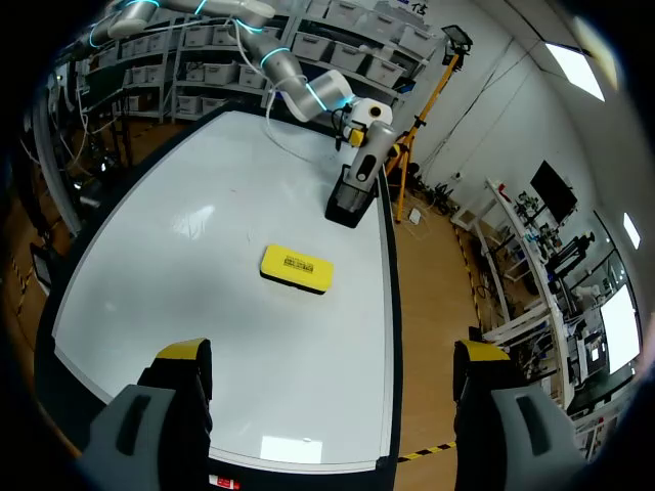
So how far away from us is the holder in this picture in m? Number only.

0.402

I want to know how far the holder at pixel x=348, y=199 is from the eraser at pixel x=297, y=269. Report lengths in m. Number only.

0.168

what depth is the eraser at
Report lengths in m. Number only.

0.330

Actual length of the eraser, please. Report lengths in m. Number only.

0.117

